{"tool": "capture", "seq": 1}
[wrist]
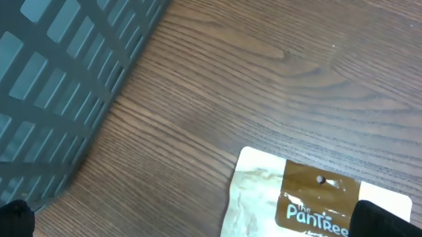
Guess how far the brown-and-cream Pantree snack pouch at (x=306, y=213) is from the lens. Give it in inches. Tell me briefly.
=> Roughly 10.5 inches from the viewpoint.
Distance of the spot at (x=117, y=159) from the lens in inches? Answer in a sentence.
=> It's about 11.9 inches away.
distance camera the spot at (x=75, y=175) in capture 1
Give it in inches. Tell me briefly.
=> Approximately 11.7 inches.
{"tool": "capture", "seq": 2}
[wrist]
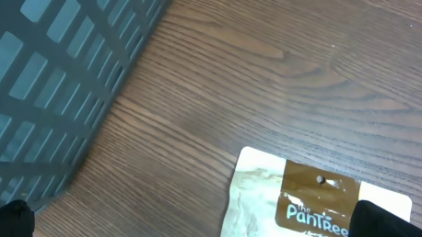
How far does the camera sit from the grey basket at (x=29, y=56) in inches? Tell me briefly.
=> Looks like 5.7 inches.
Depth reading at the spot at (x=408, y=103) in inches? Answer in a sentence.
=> It's roughly 12.0 inches from the lens.
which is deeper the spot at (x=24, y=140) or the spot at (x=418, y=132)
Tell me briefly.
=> The spot at (x=418, y=132).
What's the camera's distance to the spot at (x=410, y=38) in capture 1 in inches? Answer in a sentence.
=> I'd say 12.6 inches.
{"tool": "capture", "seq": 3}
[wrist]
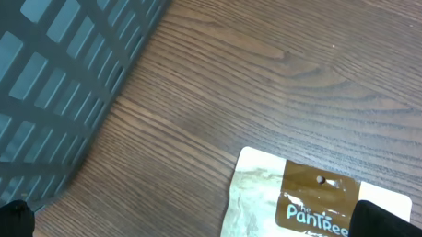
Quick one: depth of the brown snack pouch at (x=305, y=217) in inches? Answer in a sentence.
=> It's roughly 10.5 inches from the lens.
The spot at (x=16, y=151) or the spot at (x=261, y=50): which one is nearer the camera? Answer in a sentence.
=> That's the spot at (x=16, y=151).
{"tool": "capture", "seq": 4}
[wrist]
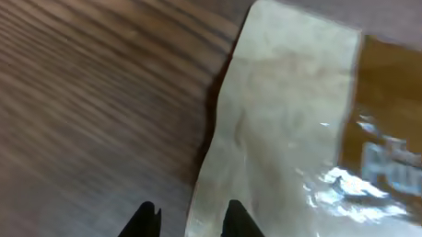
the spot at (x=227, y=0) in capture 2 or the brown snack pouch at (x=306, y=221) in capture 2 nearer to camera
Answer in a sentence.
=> The brown snack pouch at (x=306, y=221) in capture 2 is nearer.
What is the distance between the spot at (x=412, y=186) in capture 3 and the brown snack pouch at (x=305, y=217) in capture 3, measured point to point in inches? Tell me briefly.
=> Looks like 4.3 inches.
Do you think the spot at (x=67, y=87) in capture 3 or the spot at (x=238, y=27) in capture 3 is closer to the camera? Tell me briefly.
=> Closer: the spot at (x=67, y=87) in capture 3
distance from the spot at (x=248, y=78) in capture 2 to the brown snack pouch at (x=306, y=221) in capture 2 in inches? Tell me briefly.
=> Estimated: 5.8 inches.
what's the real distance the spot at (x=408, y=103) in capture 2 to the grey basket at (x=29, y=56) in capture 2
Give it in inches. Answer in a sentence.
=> It comes to 12.9 inches.
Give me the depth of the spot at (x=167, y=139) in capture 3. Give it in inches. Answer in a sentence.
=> I'd say 12.0 inches.
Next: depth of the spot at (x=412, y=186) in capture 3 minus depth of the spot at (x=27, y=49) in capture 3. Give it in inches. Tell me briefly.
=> Estimated 5.8 inches.
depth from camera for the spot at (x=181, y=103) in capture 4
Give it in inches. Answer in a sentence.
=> It's about 4.9 inches away.
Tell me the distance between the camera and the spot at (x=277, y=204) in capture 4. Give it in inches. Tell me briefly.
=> 4.3 inches.
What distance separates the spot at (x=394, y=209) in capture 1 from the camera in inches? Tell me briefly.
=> Close to 11.1 inches.
